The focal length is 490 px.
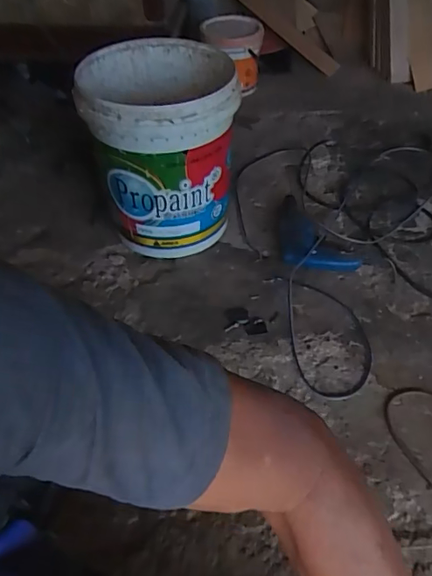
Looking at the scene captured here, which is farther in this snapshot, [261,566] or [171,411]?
[261,566]

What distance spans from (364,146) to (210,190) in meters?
0.620

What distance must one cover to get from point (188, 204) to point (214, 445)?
2.434 ft

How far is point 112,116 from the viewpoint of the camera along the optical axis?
825 mm

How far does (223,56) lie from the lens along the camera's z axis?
985mm

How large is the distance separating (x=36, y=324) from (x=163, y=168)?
732 millimetres

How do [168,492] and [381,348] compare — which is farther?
[381,348]

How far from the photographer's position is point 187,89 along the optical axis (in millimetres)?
1061

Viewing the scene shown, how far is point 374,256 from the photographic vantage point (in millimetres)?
1060

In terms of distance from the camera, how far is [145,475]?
0.262m

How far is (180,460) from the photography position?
0.883 feet

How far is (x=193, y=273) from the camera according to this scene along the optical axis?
1.051 metres

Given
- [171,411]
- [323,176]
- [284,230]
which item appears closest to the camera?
[171,411]

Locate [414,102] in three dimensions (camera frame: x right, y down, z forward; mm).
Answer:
(645, -601, 1535)

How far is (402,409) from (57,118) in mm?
1227

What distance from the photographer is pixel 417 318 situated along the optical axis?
0.970 meters

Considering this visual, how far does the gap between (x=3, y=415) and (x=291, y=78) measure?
1.710 m

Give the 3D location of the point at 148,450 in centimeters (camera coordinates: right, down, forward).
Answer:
(-3.4, 8.2, 25.7)

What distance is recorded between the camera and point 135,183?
93.1 cm

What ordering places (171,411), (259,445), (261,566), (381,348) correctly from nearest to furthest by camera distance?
1. (171,411)
2. (259,445)
3. (261,566)
4. (381,348)

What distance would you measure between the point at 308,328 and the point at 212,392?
685 millimetres

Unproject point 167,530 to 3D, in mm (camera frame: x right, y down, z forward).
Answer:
(-68, 346, 732)

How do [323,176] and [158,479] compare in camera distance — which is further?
[323,176]
